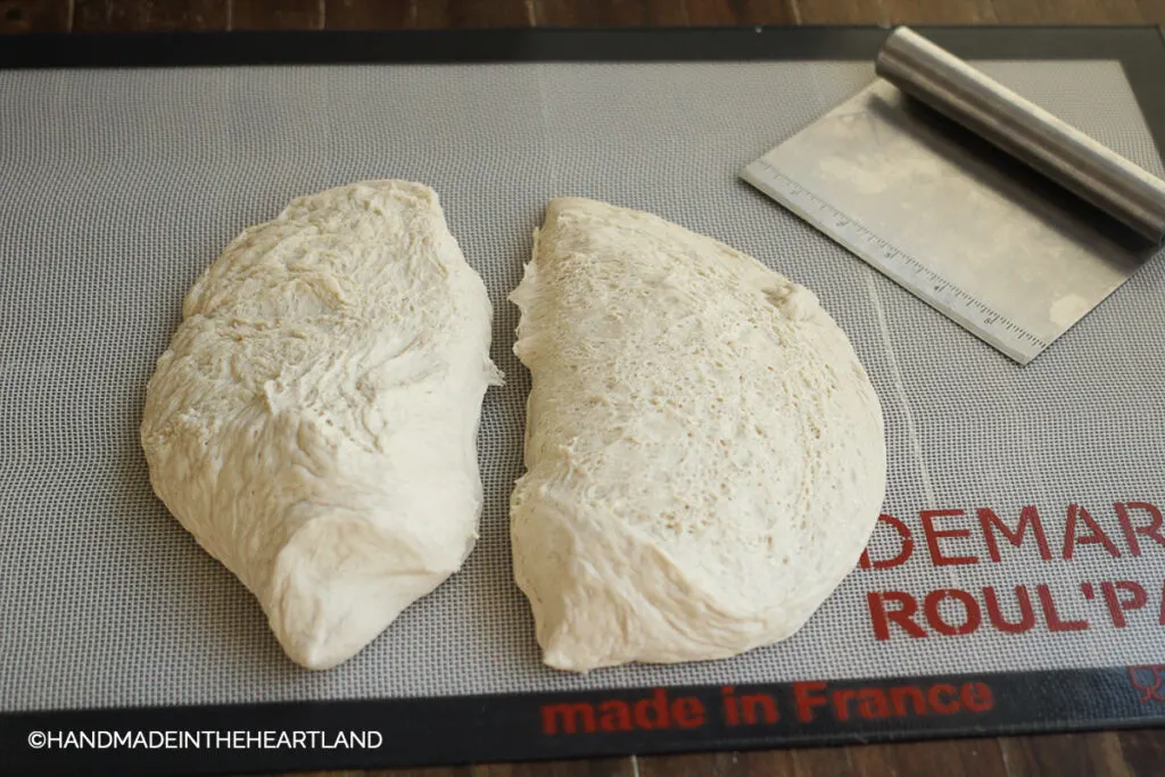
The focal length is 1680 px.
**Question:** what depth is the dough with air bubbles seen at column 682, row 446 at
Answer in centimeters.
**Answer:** 63.8 cm from the camera.

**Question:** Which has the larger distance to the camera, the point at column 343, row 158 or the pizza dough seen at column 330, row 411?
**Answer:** The more distant is the point at column 343, row 158.

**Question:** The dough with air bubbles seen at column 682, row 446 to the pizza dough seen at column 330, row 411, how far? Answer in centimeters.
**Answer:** approx 13.3 cm

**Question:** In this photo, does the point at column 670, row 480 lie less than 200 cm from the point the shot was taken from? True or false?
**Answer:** True.

